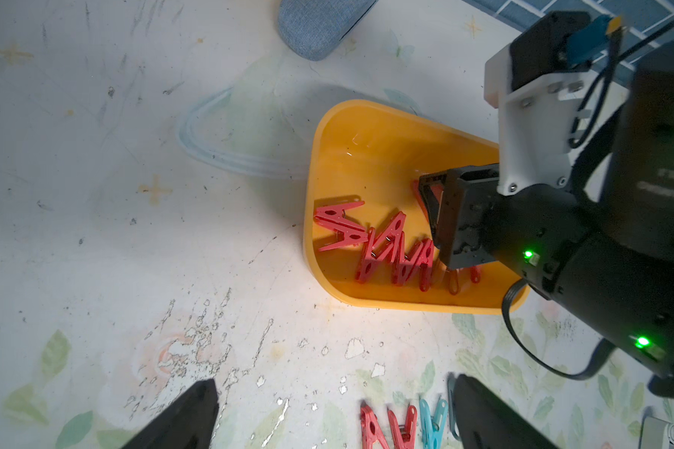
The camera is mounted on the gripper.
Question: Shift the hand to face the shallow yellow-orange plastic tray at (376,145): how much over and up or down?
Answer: right: 44mm; up: 46mm

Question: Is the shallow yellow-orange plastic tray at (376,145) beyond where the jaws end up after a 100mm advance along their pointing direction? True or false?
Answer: true

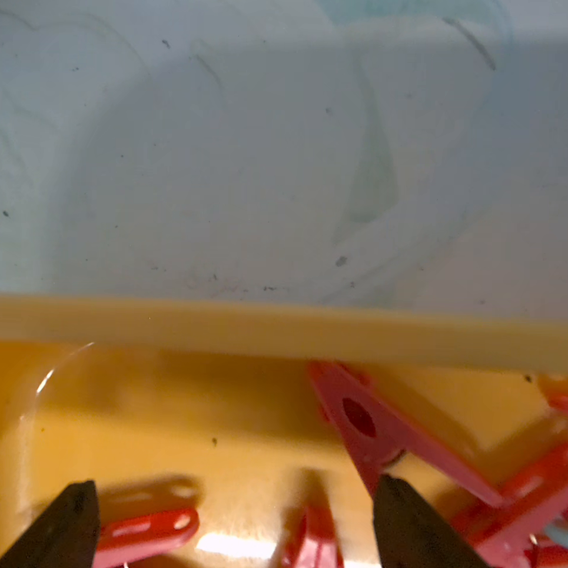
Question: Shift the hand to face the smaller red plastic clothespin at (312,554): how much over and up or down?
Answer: right: 21mm; down: 31mm

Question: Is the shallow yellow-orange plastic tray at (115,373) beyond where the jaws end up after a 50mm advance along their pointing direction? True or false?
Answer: false

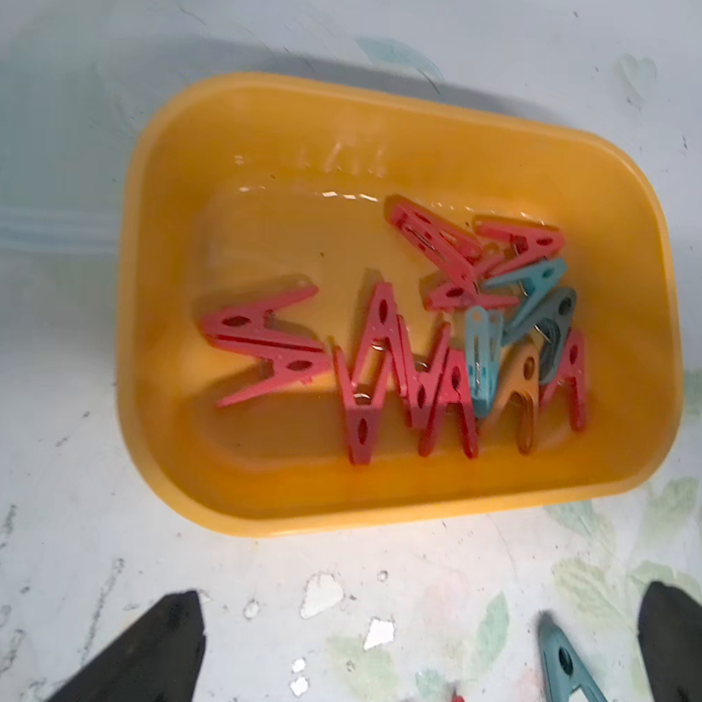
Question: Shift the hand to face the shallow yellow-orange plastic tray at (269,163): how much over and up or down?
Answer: left: 75mm; up: 51mm

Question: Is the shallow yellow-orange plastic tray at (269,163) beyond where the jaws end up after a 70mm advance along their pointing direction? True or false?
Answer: true

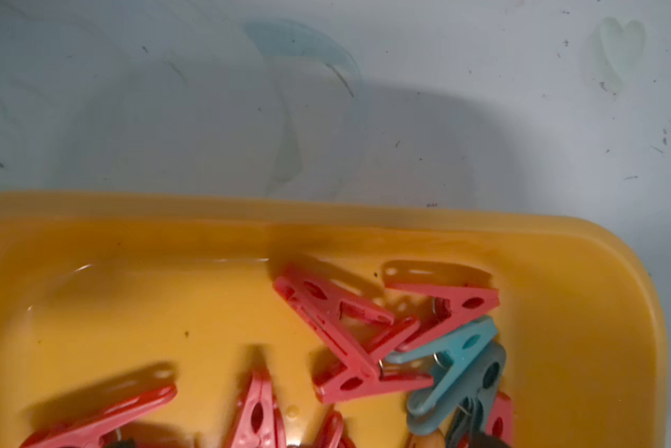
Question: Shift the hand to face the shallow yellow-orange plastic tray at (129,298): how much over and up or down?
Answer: left: 70mm; up: 5mm

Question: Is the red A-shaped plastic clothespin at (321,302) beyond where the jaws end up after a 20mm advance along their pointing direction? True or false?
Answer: true

